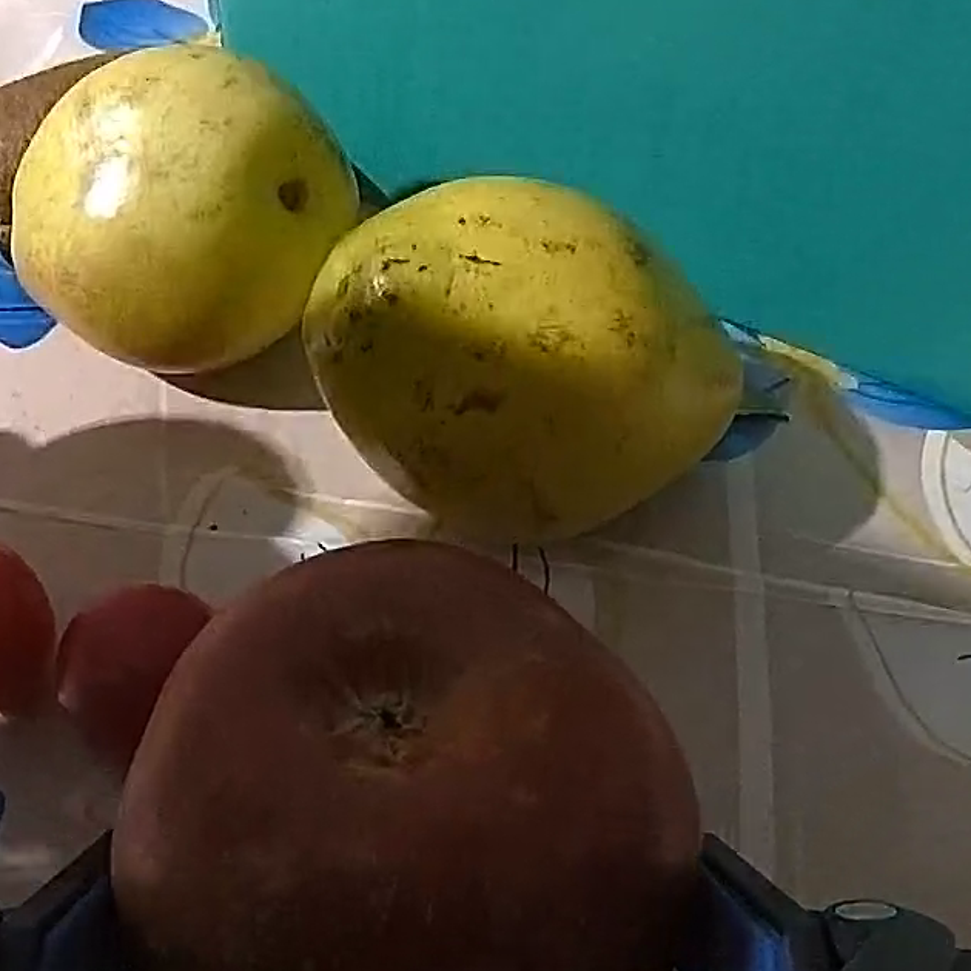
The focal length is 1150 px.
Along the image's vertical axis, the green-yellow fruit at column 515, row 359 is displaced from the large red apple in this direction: up.
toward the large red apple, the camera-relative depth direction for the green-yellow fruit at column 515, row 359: closer
